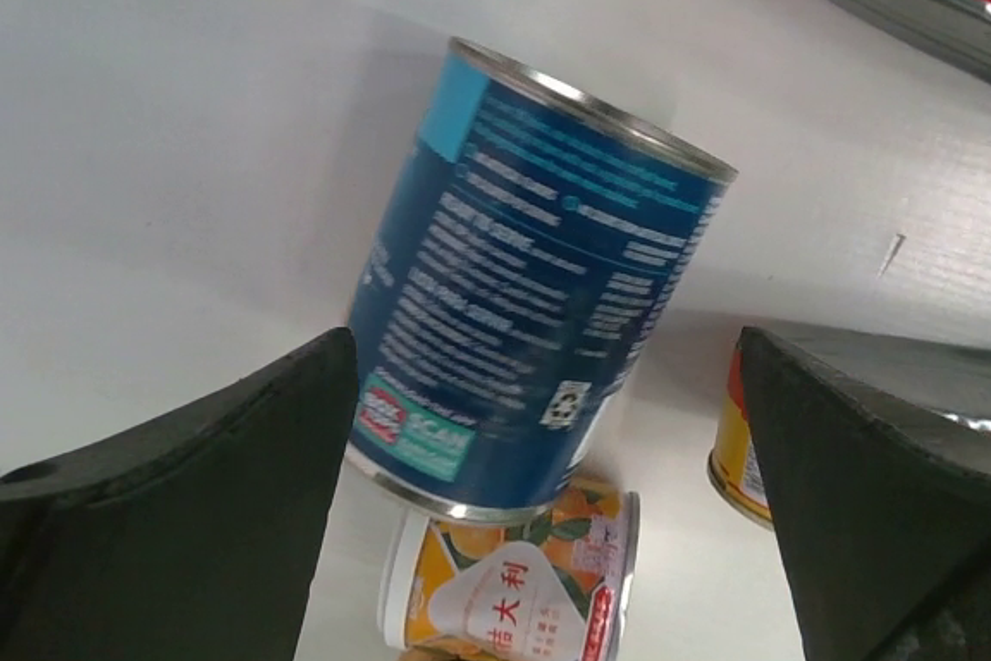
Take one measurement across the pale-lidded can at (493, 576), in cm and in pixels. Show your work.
Physical size ≈ 7.5 cm
Edges: (384, 576), (632, 576)
Size in pixels = 632 − 384 = 248 px
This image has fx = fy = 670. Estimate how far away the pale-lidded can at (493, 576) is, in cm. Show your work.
Depth = focal length × physical size / size in pixels = 670 × 7.5 / 248 = 20.3 cm
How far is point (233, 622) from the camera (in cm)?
9.2
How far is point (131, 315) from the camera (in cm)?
26.7
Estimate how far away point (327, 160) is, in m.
0.242
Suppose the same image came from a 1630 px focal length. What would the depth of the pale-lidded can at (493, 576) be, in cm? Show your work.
Depth = focal length × physical size / size in pixels = 1630 × 7.5 / 248 = 49.3 cm
